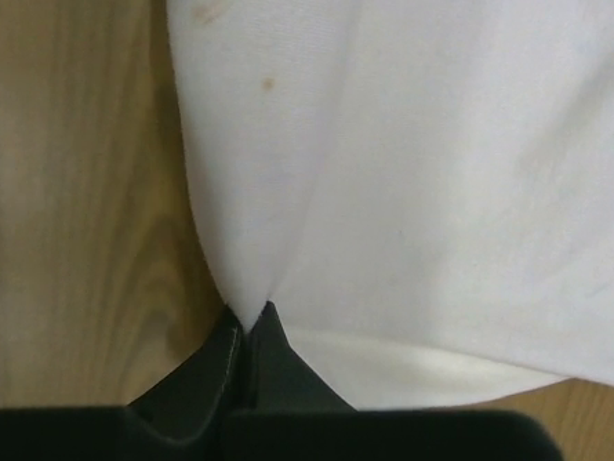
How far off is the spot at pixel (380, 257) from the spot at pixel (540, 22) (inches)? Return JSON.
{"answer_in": 3}
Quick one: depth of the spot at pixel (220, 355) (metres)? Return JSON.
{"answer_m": 0.10}
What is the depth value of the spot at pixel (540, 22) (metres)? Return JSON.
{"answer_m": 0.16}
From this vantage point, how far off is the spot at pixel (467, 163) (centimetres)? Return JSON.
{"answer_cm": 16}
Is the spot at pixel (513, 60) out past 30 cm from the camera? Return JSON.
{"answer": false}
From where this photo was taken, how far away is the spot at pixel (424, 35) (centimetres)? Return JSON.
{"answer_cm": 15}
